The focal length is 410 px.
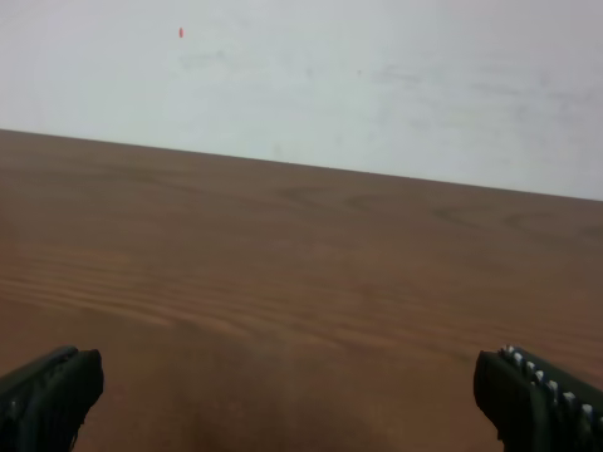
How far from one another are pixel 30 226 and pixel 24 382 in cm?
41.0

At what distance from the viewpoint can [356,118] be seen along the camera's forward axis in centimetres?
57.7

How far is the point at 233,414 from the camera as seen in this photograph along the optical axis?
0.261 m

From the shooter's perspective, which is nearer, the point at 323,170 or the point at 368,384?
the point at 368,384

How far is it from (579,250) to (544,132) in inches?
7.13

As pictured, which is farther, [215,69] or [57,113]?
[57,113]

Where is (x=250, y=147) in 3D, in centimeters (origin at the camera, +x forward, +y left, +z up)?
(61.0, 7.7, 11.7)

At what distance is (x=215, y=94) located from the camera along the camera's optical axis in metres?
0.575

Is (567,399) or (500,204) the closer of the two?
(567,399)

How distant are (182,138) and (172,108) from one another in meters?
0.046

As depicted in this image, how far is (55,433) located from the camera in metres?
0.083

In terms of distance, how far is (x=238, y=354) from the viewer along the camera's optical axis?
302 mm

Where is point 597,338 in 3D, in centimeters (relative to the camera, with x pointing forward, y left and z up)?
(36.0, -25.9, -9.9)

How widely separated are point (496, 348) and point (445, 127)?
13.44 inches

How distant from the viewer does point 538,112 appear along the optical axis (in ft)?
1.832

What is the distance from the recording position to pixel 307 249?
42.9cm

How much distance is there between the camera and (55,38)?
553 millimetres

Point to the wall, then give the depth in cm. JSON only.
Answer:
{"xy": [390, 88], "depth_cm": 55.4}
